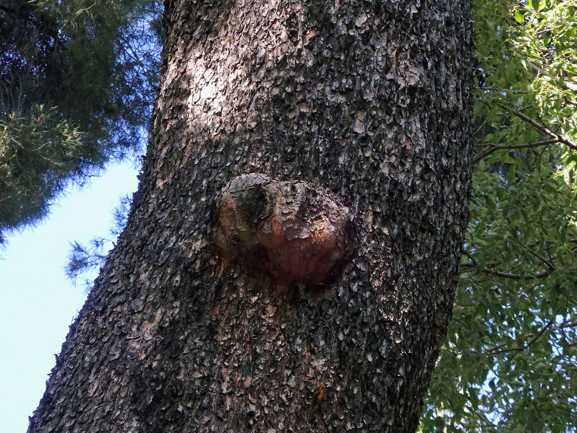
<question>What's the real length of the knot on trunk @ (283, 228), longest dimension?</question>
<answer>0.24 meters</answer>
<question>Estimate depth: the knot on trunk @ (283, 228).</question>
<answer>1.33 meters</answer>
